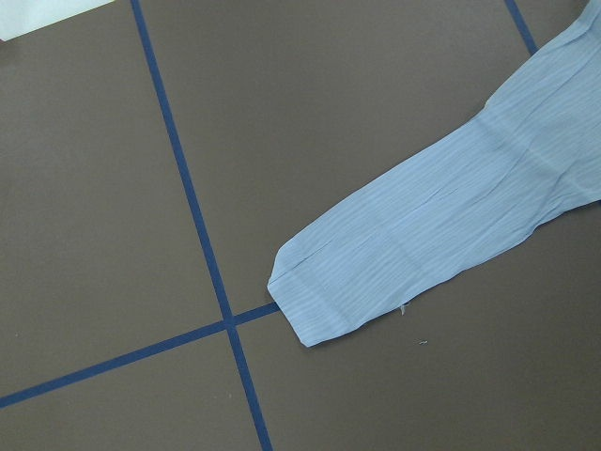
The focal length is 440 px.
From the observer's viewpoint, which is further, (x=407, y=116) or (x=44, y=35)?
(x=44, y=35)

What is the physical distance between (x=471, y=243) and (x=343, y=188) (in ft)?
0.467

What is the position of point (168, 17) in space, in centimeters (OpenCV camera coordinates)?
(-15.5, -24.6, 50.9)

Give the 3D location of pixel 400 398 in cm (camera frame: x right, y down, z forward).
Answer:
(9.7, 16.6, 42.5)

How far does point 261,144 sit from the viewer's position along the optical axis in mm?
476

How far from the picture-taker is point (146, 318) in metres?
0.453

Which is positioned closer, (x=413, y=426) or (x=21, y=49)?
(x=413, y=426)

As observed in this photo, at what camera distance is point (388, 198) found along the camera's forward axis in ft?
1.498

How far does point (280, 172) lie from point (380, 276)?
153mm

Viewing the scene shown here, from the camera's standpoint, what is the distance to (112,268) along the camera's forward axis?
0.464 m

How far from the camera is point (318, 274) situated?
44.8cm

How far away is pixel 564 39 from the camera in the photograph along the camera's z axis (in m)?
0.472

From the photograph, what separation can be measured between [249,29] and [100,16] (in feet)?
0.595

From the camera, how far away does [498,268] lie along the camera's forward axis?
0.440m

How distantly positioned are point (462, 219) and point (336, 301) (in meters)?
0.154

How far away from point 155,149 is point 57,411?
11.38 inches

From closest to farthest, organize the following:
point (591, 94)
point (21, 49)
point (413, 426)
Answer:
point (413, 426), point (591, 94), point (21, 49)

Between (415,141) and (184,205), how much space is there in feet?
0.843

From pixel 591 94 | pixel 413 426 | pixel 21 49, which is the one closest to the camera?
pixel 413 426

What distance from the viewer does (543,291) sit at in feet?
1.422

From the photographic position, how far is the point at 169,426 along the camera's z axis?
0.434 metres

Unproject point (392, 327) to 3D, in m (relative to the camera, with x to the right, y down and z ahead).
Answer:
(0.092, 0.099, 0.437)

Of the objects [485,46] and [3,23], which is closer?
[485,46]
